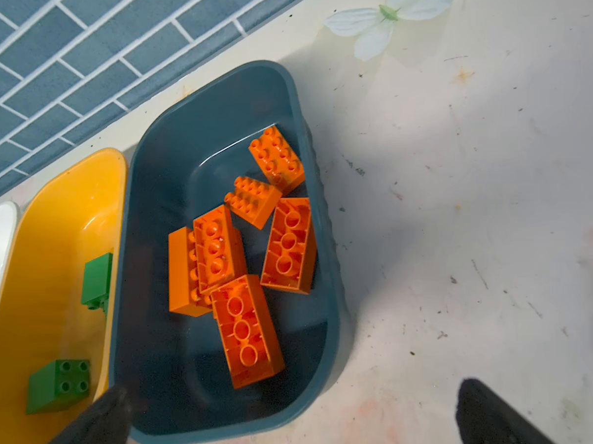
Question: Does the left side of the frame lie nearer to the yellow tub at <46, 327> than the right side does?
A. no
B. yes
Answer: B. yes

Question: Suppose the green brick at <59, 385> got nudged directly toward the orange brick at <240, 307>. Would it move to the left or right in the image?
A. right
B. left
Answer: A. right

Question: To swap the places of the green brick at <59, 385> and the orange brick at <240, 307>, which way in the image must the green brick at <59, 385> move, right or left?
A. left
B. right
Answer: B. right

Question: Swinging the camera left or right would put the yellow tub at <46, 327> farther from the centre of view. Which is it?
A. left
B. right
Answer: B. right

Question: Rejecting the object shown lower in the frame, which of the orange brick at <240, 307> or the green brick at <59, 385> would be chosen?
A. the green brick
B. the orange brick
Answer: B. the orange brick

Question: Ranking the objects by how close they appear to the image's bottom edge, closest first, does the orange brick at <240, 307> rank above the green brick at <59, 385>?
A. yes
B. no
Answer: B. no

